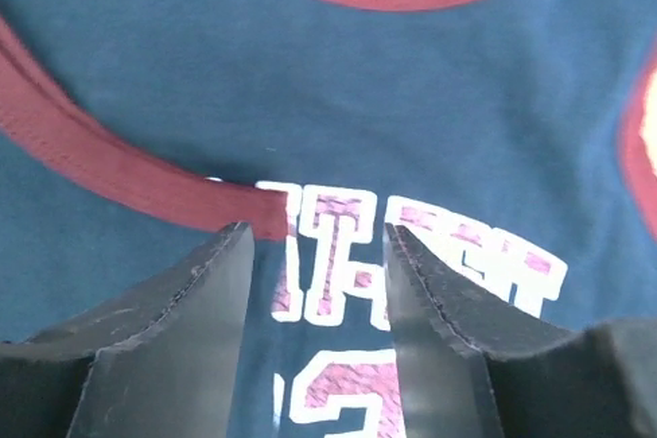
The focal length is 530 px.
How much space is there between your fingertips and the navy jersey? Give it in centimeters.

8.5 cm

